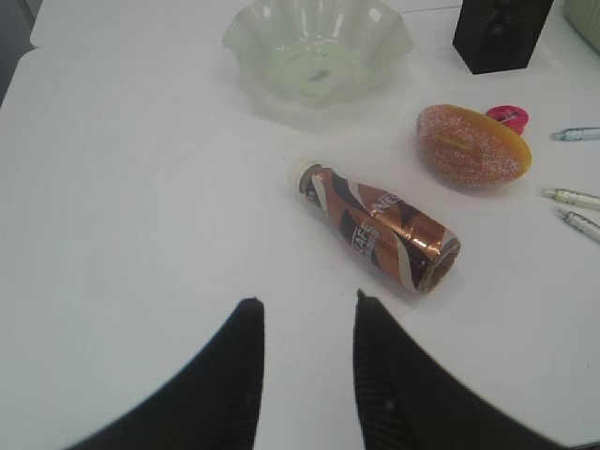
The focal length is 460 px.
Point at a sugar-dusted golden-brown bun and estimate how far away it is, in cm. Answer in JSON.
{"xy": [467, 147], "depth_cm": 42.3}
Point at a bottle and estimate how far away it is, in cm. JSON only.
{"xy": [388, 232], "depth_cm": 36.0}
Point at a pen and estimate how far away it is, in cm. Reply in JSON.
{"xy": [576, 220], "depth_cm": 42.3}
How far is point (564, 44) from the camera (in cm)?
60.7
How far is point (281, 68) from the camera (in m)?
0.590
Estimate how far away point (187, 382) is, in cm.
7.9
